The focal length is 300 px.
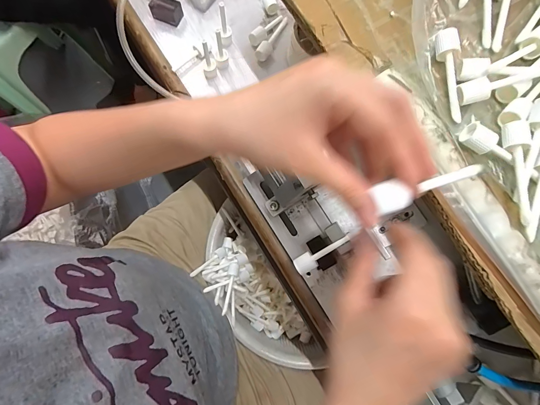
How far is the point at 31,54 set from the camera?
115.6cm

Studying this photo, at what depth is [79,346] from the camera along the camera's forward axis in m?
0.20

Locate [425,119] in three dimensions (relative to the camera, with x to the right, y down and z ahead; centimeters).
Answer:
(12.7, -6.8, 24.7)

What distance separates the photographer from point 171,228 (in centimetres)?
52.0

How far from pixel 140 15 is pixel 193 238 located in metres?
0.35

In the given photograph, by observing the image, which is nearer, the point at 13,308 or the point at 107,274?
the point at 13,308

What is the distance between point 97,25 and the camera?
30.02 inches

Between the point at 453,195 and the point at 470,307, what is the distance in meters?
0.13

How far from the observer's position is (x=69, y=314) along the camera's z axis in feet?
0.65

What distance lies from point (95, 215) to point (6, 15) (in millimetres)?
518

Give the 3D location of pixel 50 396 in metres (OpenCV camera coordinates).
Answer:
(-0.129, 0.114, 0.177)

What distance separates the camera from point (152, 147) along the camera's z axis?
215 millimetres

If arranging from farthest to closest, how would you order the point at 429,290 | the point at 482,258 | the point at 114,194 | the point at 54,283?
the point at 114,194
the point at 482,258
the point at 54,283
the point at 429,290

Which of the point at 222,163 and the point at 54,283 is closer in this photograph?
the point at 54,283

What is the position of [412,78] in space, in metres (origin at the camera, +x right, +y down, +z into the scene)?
(0.128, -0.112, 0.271)

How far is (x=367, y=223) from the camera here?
17.8 centimetres

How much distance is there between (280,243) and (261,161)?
20.4 centimetres

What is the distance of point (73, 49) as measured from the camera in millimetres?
1177

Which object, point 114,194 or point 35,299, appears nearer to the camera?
point 35,299

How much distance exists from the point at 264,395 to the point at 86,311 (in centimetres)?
37.1

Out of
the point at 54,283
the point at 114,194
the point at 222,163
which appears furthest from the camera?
the point at 114,194

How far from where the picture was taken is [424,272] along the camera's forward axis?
180 mm

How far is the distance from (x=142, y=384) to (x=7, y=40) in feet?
3.03
